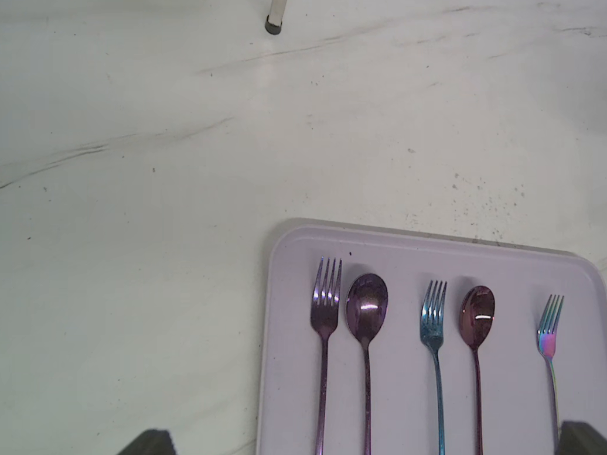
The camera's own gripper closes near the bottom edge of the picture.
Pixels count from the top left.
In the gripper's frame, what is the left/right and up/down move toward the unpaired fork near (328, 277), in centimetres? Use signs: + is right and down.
-1.1, 11.2
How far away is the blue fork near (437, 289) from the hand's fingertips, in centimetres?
30.0
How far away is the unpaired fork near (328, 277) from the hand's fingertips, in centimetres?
25.0
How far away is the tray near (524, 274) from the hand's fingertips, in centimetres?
38.4
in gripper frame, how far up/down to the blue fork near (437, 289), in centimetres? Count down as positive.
14.2
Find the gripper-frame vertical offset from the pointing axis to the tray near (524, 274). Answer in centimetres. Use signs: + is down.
15.6
